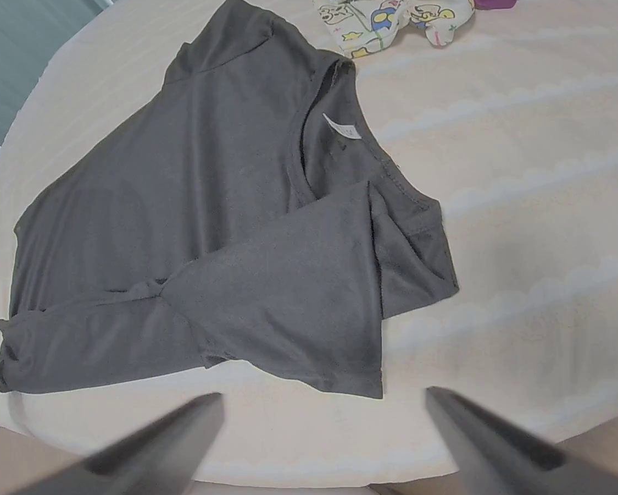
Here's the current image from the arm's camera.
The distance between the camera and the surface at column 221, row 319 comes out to 18.7 cm.
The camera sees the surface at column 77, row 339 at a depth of 24.4 cm.
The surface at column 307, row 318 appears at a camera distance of 17.8 cm.
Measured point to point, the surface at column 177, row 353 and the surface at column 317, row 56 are 28.3 cm apart.
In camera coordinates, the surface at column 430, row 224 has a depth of 17.2 cm.
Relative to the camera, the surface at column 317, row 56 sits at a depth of 23.3 cm.
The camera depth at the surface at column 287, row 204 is 21.6 cm.
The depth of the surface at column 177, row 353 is 20.5 cm.
